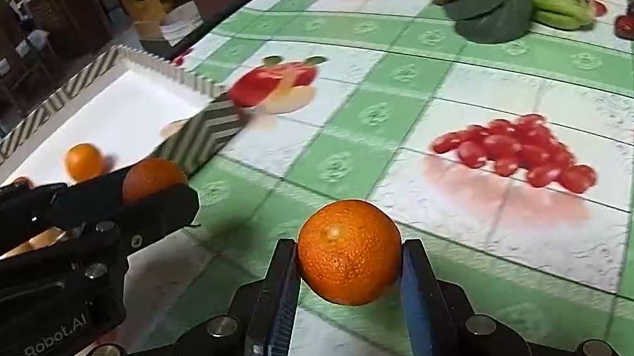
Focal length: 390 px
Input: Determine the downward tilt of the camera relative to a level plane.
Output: 45°.
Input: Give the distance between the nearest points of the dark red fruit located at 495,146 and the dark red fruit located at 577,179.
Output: 1.2 in.
